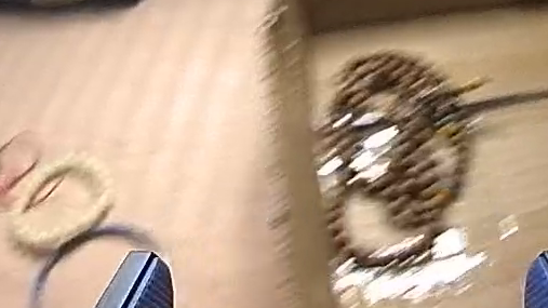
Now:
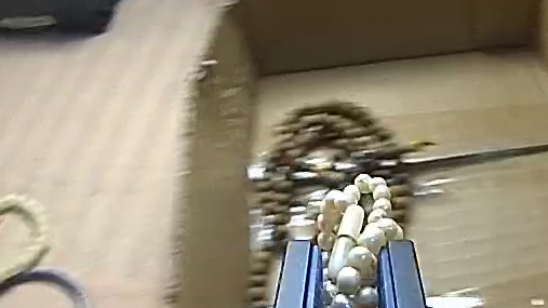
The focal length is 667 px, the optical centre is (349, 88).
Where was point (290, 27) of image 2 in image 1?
out of view
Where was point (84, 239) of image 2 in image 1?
[150, 193]
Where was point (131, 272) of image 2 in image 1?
[202, 221]
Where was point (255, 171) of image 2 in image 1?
[317, 118]
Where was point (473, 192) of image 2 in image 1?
[522, 128]
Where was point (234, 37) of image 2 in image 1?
out of view
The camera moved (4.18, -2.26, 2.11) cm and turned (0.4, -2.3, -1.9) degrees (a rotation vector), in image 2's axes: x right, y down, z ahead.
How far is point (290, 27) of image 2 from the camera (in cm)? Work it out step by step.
Same point in image 1: out of view, so can't triangulate
Estimated depth ~ 34.6 cm
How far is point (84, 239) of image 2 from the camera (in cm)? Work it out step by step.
Same point in image 1: (150, 193)
Lens distortion: too large to triangulate
Estimated depth ~ 30.4 cm
